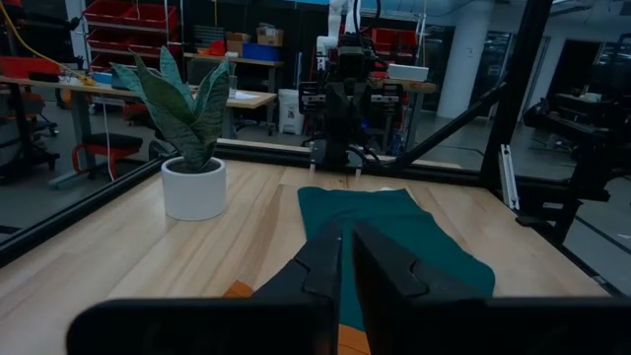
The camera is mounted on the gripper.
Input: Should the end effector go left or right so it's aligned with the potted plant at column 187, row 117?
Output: The potted plant at column 187, row 117? left.
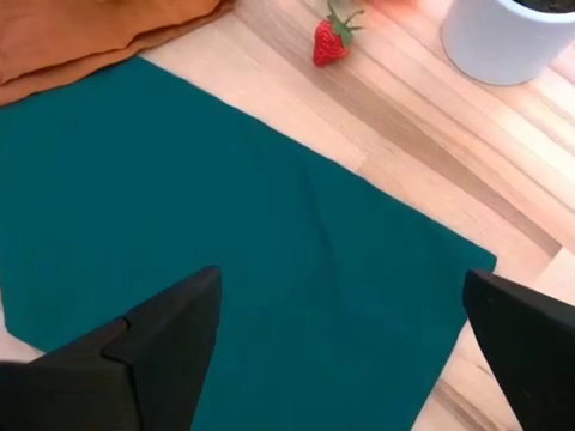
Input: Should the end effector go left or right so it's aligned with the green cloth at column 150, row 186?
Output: The green cloth at column 150, row 186? left.
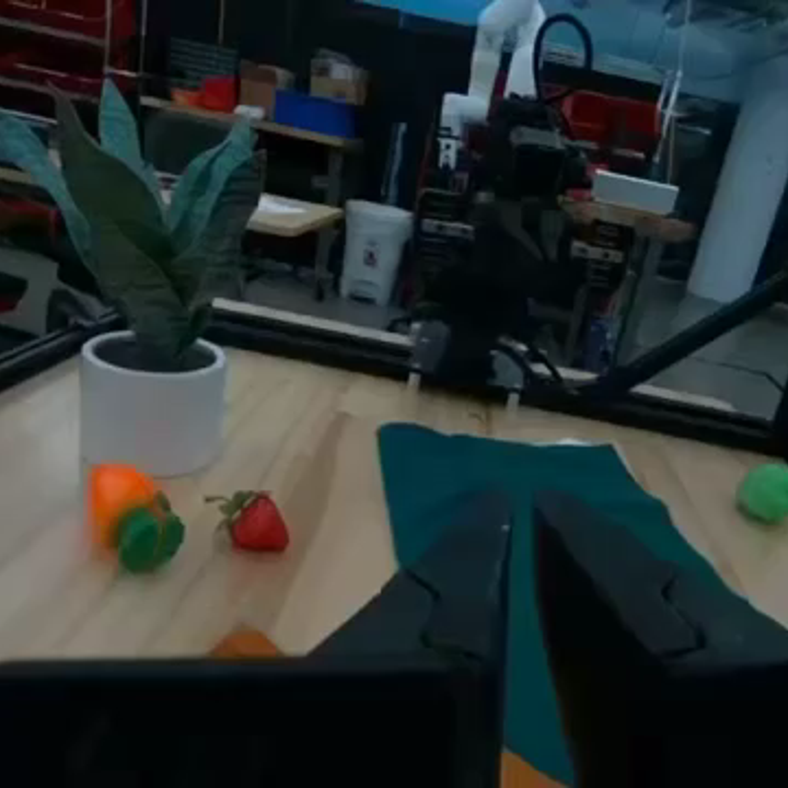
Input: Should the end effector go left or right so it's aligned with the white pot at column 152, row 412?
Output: The white pot at column 152, row 412? left.
